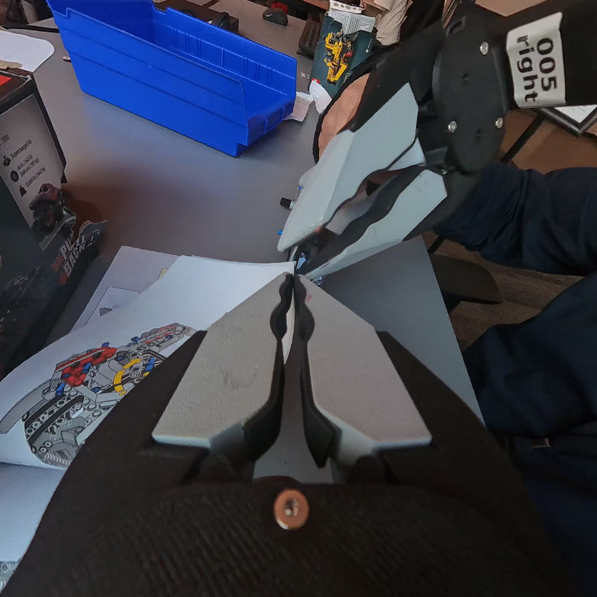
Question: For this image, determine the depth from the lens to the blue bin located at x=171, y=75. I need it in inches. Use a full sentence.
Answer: The scene depth at the blue bin located at x=171, y=75 is 15.4 inches.

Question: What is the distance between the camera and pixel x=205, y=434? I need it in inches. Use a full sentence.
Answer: The range from the camera to pixel x=205, y=434 is 2.5 inches.

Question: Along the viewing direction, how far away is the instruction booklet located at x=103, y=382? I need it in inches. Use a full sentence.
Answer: The scene depth at the instruction booklet located at x=103, y=382 is 5.9 inches.

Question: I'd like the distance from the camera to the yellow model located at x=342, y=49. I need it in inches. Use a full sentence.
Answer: The distance between the camera and the yellow model located at x=342, y=49 comes out to 26.7 inches.

